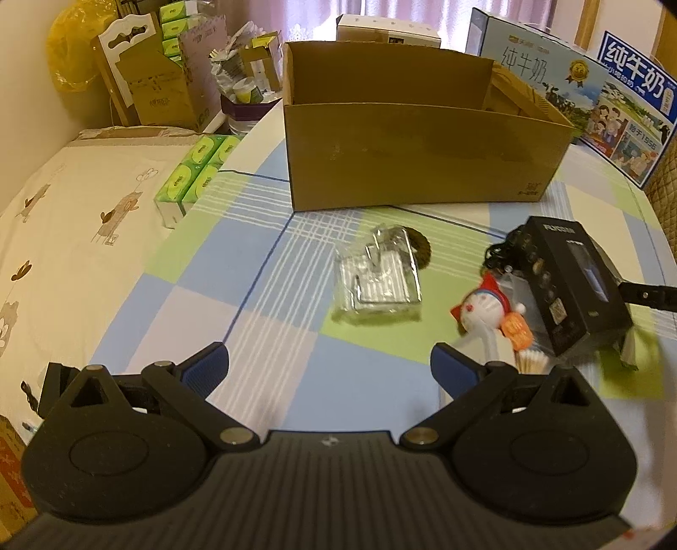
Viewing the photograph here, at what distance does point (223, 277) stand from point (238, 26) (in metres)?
1.604

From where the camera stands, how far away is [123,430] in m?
0.053

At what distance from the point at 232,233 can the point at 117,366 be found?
179 millimetres

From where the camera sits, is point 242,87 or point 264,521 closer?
point 264,521

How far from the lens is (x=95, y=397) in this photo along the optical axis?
0.070 m

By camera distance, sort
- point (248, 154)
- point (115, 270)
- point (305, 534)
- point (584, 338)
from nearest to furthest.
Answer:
point (305, 534)
point (584, 338)
point (248, 154)
point (115, 270)

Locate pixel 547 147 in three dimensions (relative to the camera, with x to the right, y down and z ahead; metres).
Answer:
(0.251, -0.144, 0.286)

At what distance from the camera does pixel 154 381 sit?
3.08 inches

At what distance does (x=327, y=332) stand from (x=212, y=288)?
4.50 inches

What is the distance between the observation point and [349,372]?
0.240 meters

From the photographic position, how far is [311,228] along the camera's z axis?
32.6 centimetres

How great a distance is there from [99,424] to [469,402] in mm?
92

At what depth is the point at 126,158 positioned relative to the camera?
34.68 inches

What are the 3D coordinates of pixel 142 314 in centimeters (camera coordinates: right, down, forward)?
(-18.0, 4.0, 25.9)

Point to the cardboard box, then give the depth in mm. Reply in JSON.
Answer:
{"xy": [415, 156], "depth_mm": 289}

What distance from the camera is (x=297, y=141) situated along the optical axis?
261 mm

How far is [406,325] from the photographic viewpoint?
0.870ft

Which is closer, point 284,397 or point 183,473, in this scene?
point 183,473
